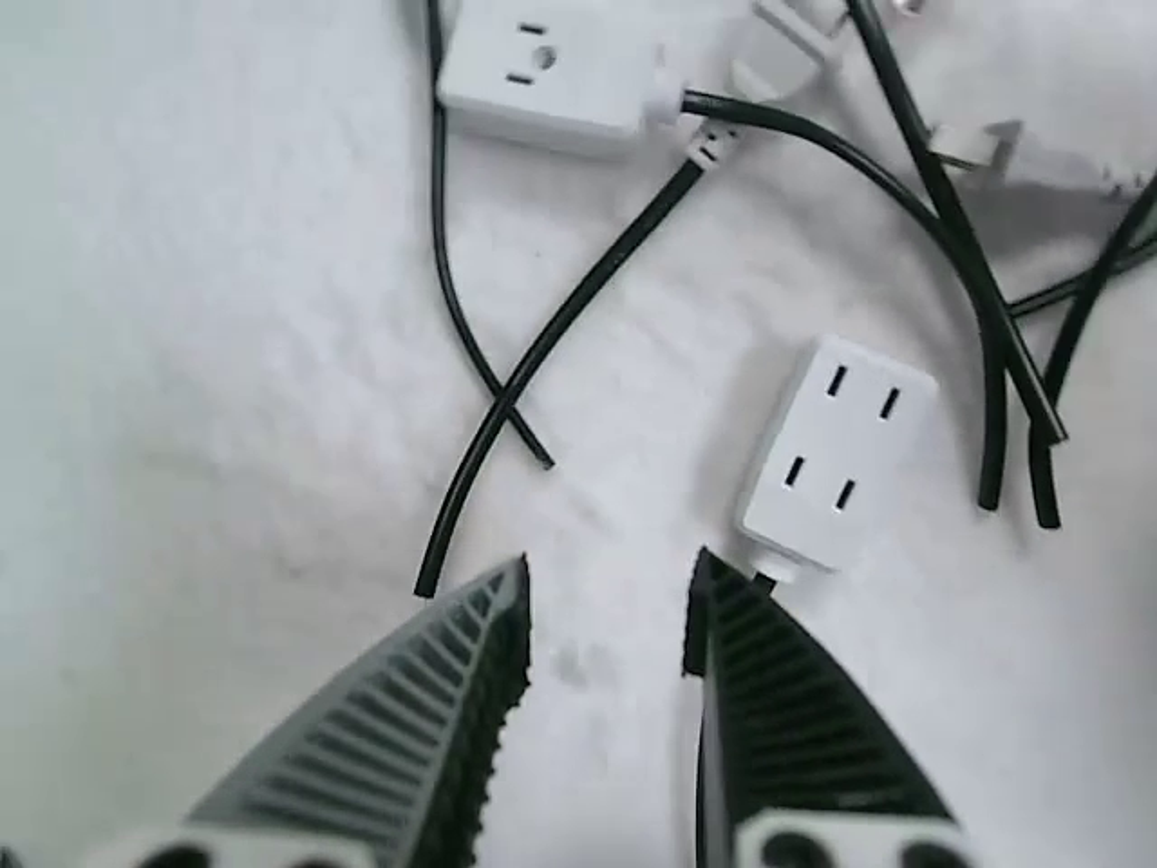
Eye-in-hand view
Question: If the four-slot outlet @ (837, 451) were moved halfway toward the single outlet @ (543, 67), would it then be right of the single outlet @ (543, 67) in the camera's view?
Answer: yes

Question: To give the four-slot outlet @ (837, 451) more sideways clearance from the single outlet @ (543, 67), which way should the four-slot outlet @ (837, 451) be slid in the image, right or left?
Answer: right

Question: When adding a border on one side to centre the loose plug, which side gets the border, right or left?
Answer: right

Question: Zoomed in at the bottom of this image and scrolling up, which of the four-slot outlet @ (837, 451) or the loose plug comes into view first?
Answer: the four-slot outlet

